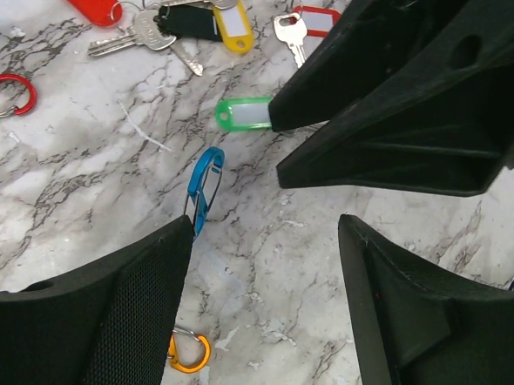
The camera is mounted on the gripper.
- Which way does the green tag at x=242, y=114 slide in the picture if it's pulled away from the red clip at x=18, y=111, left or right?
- Right
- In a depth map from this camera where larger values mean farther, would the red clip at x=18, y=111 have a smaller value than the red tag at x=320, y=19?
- Yes
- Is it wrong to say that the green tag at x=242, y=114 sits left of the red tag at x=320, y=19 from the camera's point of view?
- No
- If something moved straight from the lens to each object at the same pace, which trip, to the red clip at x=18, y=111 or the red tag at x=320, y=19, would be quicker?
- The red clip
